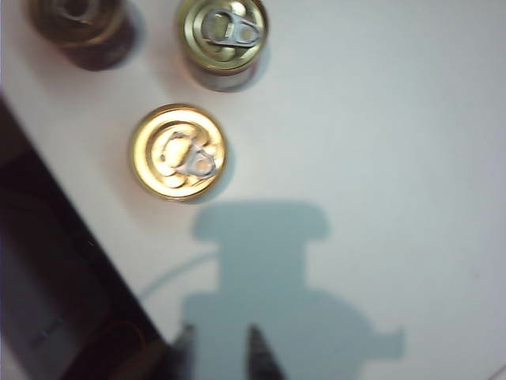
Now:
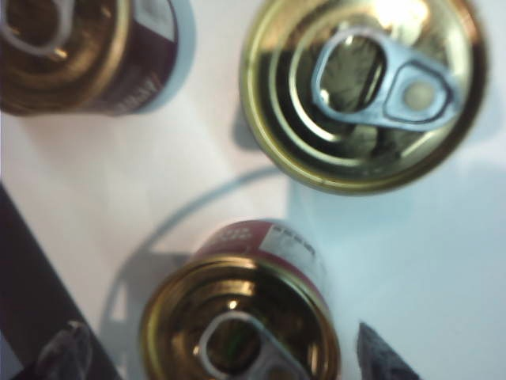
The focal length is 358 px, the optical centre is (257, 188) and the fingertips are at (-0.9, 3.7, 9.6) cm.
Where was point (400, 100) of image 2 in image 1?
[240, 35]
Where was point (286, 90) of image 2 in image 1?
[197, 34]
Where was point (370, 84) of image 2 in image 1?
[227, 30]
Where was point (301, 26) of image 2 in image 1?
[200, 9]
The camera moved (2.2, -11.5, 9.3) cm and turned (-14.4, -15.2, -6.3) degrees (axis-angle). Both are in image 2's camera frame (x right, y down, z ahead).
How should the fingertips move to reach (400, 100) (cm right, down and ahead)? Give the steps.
Same point in image 1: (240, 35)
Lens distortion: small
Corrected for the turn = (240, 35) rotated by (14.4, 15.2, 6.3) degrees = (368, -90)
Shift in y = -90 − 100 = -190 px
Pixels from centre = -90 − 188 = -278 px
Depth = (focal length × move down − pixels from centre × move ahead) ÷ shift = (358 × (-11.5) − (-278) × 9.3) ÷ (-190) = (-4117 − (-2585.4)) ÷ (-190) = -1531.6 ÷ (-190) = 8.1 cm
Right of the camera = (x − centre x) × depth ÷ focal length = (400 − 257) × 8.1 ÷ 358 = 3.2 cm
Down from the camera = (y − centre y) × depth ÷ focal length = (100 − 188) × 8.1 ÷ 358 = -2.0 cm
From the fingertips = (right, down, depth) − fingertips = (3.2, -2.0, 8.1) − (-0.9, 3.7, 9.6) = (4.1, -5.7, -1.5) cm
Between the fingers? no
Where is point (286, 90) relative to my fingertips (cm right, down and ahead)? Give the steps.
Same point in image 1: (197, 34)
Lens distortion: small
Corrected for the turn = (197, 34) rotated by (14.4, 15.2, 6.3) degrees = (317, -89)
Shift in y = -89 − 90 = -179 px
Pixels from centre = -89 − 188 = -277 px
Depth = (focal length × move down − pixels from centre × move ahead) ÷ shift = (358 × (-11.5) − (-277) × 9.3) ÷ (-179) = (-4117 − (-2576.1)) ÷ (-179) = -1540.9 ÷ (-179) = 8.6 cm
Right of the camera = (x − centre x) × depth ÷ focal length = (286 − 257) × 8.6 ÷ 358 = 0.7 cm
Down from the camera = (y − centre y) × depth ÷ focal length = (90 − 188) × 8.6 ÷ 358 = -2.4 cm
From the fingertips = (right, down, depth) − fingertips = (0.7, -2.4, 8.6) − (-0.9, 3.7, 9.6) = (1.6, -6.1, -1.0) cm
Between the fingers? no
